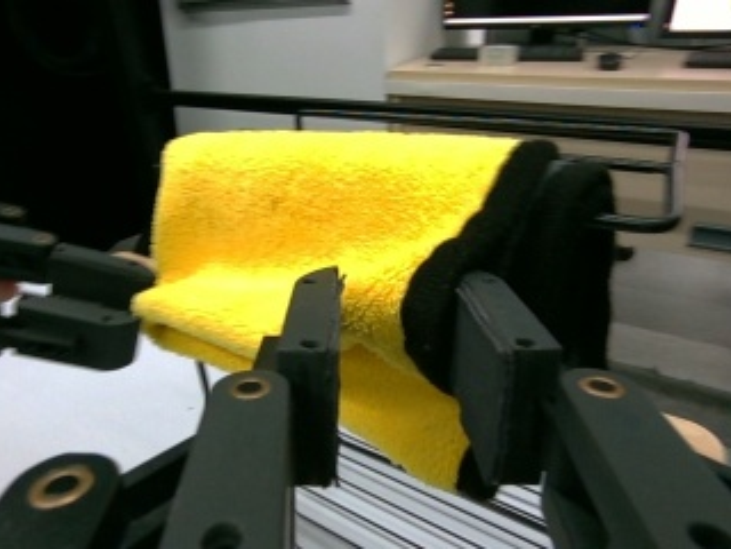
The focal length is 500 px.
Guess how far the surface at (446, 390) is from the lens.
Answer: About 0.1 meters
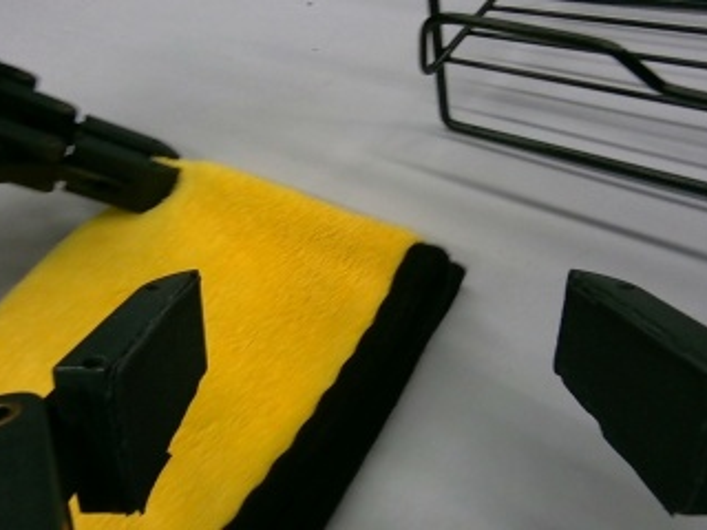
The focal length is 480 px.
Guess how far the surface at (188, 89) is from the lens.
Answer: About 0.3 meters
